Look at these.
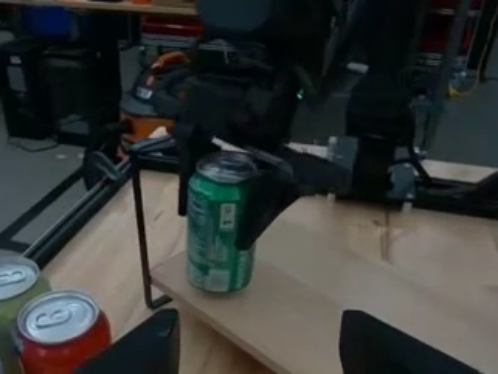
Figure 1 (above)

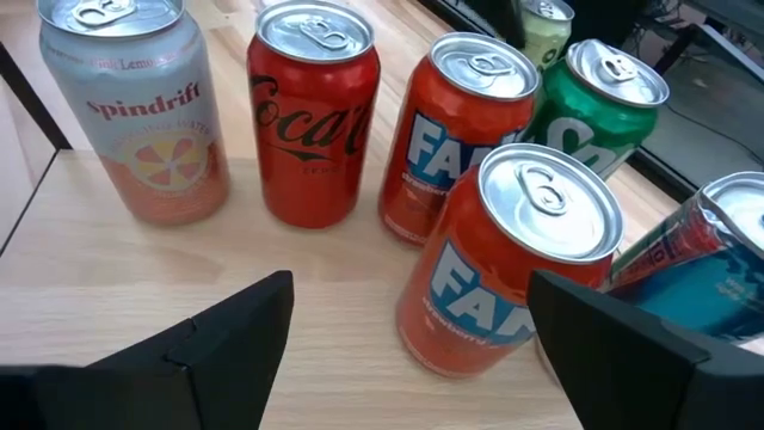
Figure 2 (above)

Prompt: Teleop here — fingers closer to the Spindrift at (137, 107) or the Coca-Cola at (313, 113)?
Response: The Coca-Cola

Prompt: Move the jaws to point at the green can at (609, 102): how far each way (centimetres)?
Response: Right by 10.4 cm, then up by 4.3 cm

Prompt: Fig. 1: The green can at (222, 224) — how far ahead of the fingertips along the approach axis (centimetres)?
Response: 31.1 cm

